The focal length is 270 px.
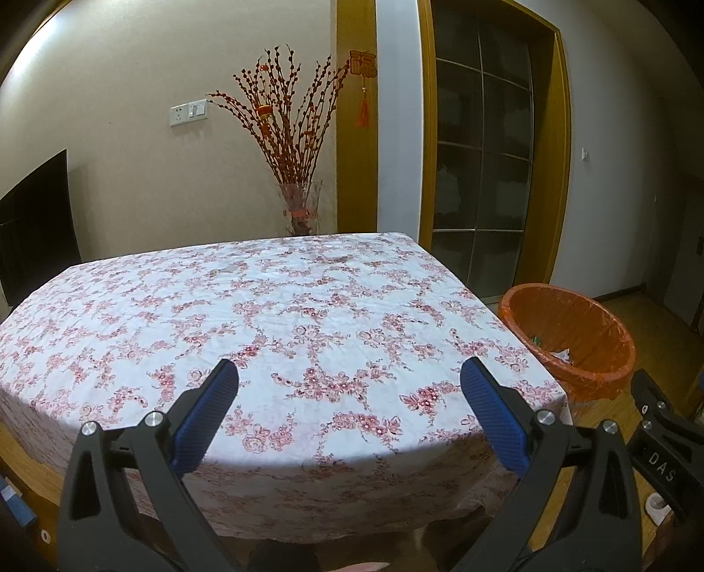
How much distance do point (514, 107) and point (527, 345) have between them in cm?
170.3

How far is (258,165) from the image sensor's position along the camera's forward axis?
93.1 centimetres

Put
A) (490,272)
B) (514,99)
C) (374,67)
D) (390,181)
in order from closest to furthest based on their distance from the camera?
(374,67), (390,181), (514,99), (490,272)

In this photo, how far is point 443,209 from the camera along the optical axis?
1442mm

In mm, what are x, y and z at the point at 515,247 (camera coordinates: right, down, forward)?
(1168, -286, 1640)

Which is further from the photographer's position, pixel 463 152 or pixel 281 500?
pixel 463 152

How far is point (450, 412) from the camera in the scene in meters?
0.211

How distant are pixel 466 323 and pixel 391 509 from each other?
254 mm

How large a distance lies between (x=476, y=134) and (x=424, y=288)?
1.357 m

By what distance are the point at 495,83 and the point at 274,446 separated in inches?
74.38

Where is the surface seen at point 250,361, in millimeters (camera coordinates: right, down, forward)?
(-107, 79, 269)

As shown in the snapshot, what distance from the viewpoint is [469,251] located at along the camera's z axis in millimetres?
1594

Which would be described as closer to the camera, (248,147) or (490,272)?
(248,147)

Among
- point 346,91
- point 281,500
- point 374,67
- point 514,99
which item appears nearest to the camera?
point 281,500

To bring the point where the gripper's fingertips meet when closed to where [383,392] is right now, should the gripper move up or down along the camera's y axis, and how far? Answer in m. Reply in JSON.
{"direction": "down", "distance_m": 0.063}

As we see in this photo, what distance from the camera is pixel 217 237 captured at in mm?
1018

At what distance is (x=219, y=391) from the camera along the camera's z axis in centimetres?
9.3

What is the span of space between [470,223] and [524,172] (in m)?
0.575

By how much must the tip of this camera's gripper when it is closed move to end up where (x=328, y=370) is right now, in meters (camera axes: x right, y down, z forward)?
(-0.022, 0.048, 0.133)

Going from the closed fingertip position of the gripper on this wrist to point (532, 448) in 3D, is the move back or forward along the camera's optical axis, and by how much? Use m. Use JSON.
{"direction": "back", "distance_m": 0.073}

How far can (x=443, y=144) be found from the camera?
126.4 centimetres

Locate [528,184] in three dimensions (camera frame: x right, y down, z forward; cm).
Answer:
(120.6, -70.0, 144.2)

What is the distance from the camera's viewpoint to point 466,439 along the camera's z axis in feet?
0.617

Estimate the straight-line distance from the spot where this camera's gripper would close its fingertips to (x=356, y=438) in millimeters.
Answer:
104

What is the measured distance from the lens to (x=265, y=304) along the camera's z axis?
378mm

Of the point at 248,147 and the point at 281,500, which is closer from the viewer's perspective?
the point at 281,500

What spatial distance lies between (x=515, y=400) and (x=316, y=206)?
0.733 m
